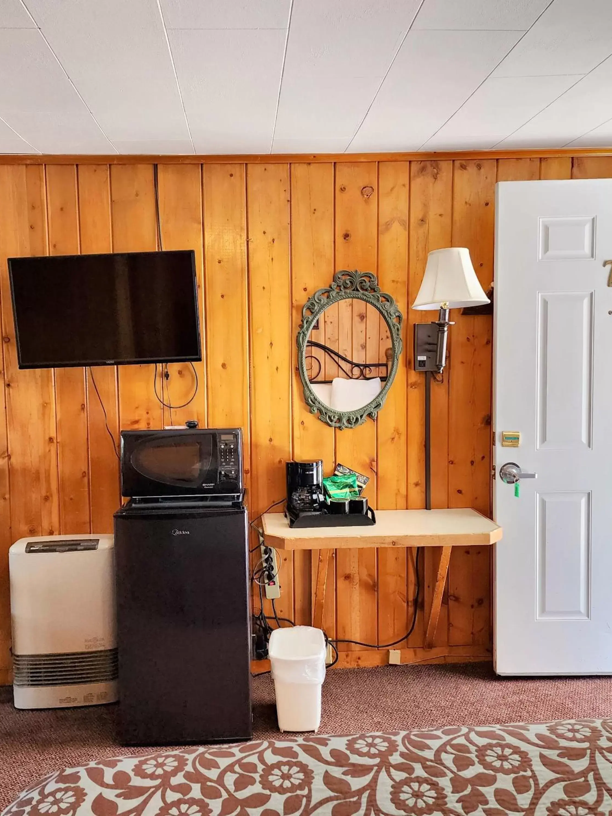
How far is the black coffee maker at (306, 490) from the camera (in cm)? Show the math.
Opposite edges: (303, 461), (305, 527)
Physical span ≈ 26.9 cm
Apparent span = √((305 − 303)² + (527 − 461)²) = 66 px
Focal length ≈ 590 px
Depth = focal length × physical span / apparent span = 590 × 26.9 / 66 = 240.5 cm
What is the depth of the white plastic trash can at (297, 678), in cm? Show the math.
Opposite edges: (297, 626), (297, 732)
Physical span ≈ 38.8 cm
Apparent span = 732 − 626 = 106 px
Depth = focal length × physical span / apparent span = 590 × 38.8 / 106 = 216.0 cm
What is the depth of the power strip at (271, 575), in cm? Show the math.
Opposite edges: (270, 546), (273, 600)
Physical span ≈ 23.5 cm
Apparent span = √((273 − 270)² + (600 − 546)²) = 54 px
Depth = focal length × physical span / apparent span = 590 × 23.5 / 54 = 256.8 cm
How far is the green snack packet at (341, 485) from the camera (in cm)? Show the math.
Opposite edges: (323, 486), (358, 486)
Physical span ≈ 14.6 cm
Apparent span = 358 − 323 = 35 px
Depth = focal length × physical span / apparent span = 590 × 14.6 / 35 = 246.1 cm
